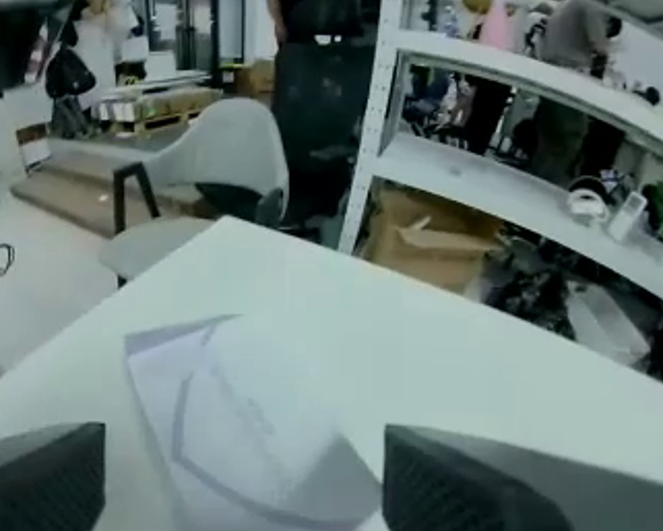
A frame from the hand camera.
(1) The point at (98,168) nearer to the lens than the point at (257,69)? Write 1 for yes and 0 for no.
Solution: 1
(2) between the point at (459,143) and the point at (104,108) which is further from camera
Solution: The point at (104,108)
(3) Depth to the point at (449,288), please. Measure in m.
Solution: Around 1.21 m
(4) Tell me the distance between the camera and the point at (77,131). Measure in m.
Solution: Around 2.09 m
